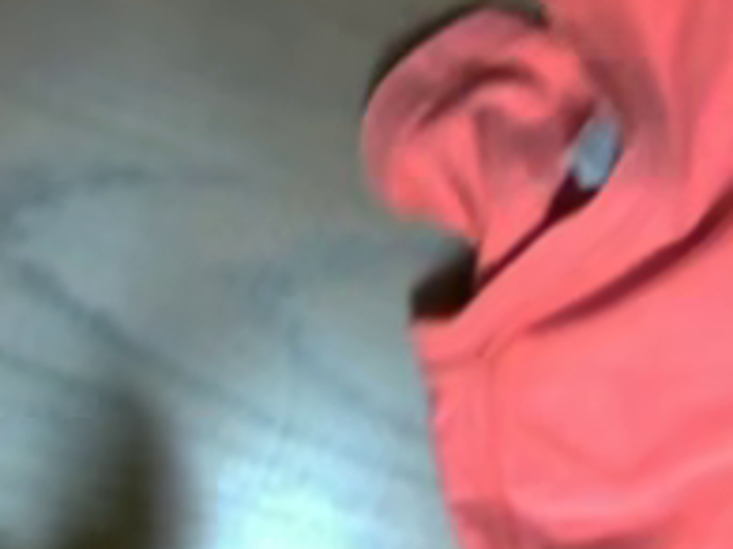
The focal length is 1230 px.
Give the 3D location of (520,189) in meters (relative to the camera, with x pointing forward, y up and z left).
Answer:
(0.379, 0.027, -0.048)

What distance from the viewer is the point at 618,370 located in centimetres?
39.8

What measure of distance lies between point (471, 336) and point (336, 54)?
99 millimetres

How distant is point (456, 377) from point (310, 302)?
53 mm

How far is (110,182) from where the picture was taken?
1.229 feet

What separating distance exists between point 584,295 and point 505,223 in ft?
0.117

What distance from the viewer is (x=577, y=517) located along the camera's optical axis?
41.2 cm

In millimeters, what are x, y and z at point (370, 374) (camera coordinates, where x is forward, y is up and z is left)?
(397, -31, -1)

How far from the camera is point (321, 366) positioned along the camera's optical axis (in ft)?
1.296

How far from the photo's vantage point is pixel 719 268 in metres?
0.389

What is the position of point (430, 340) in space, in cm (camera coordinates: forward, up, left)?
(39.1, -2.0, -2.0)

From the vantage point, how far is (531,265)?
15.21 inches

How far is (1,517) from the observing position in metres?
0.405

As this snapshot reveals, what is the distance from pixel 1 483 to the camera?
1.318 ft

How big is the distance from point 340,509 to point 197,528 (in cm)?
4.7

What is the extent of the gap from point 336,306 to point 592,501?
0.107 m

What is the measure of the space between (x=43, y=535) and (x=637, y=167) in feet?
0.736

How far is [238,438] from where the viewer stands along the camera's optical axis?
40.1 centimetres
